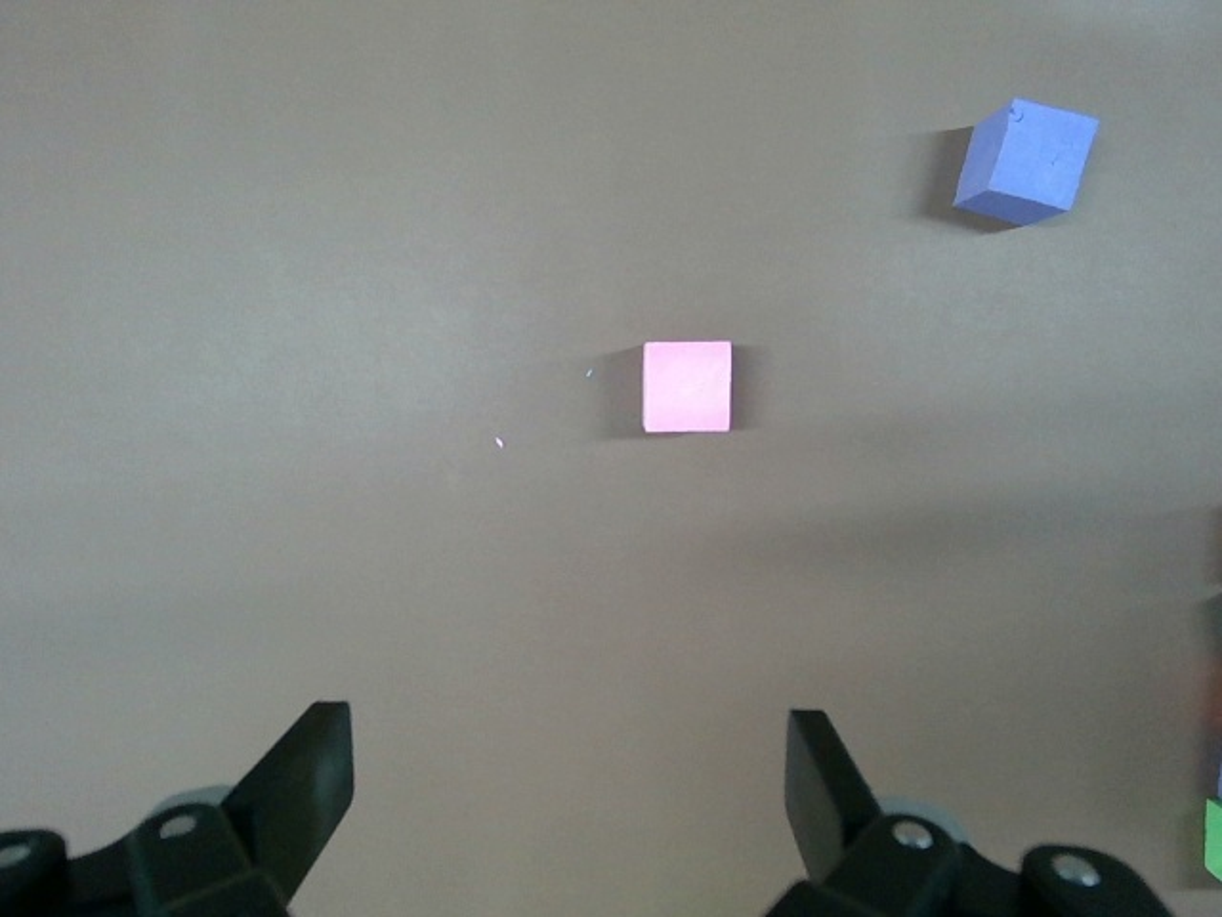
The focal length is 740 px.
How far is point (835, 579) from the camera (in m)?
0.60
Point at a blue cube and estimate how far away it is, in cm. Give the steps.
Location: (1028, 151)
Opposite edges: (968, 146), (1078, 177)
Apparent span = sqrt((1078 - 968)^2 + (177 - 146)^2) = 114 px
Real span: about 7.8 cm
Depth = focal length * real span / apparent span = 740 * 7.8 / 114 = 50.6 cm
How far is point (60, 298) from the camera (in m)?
0.57
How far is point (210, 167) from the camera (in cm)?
56.1
